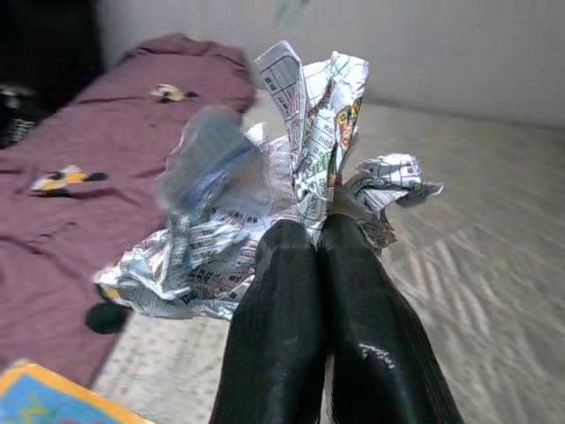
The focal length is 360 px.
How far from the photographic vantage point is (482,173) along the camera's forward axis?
916 mm

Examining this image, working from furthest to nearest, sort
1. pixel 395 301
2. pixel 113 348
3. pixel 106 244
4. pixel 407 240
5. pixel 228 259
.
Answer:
pixel 407 240
pixel 106 244
pixel 113 348
pixel 228 259
pixel 395 301

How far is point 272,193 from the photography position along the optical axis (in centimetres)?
11.8

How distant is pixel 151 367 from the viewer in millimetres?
451

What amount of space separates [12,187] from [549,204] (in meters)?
1.143

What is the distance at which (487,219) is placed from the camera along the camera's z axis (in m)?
0.761

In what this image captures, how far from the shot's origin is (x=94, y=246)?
561 millimetres

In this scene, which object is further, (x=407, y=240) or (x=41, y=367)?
(x=407, y=240)

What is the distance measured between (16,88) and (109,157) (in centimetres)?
52.2

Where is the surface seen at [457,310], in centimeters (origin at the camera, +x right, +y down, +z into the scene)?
(27.2, 15.6, 55.6)

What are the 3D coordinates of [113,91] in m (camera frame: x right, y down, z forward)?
(-0.474, -0.332, 1.000)

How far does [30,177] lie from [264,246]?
79.0cm

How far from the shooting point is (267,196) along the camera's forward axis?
0.391 ft

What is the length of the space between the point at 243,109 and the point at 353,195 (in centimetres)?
99.4

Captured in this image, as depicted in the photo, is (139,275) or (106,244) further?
(106,244)

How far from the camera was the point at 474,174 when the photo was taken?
908mm

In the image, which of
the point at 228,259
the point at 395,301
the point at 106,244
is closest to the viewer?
the point at 395,301

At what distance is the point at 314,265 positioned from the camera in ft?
0.240

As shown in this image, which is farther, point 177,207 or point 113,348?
point 113,348

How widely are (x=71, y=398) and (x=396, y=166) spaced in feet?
1.451

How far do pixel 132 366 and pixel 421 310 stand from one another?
16.33 inches

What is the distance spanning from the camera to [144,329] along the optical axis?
49.0 centimetres

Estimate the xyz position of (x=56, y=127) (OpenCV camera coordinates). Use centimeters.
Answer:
(-55.2, -20.1, 87.0)
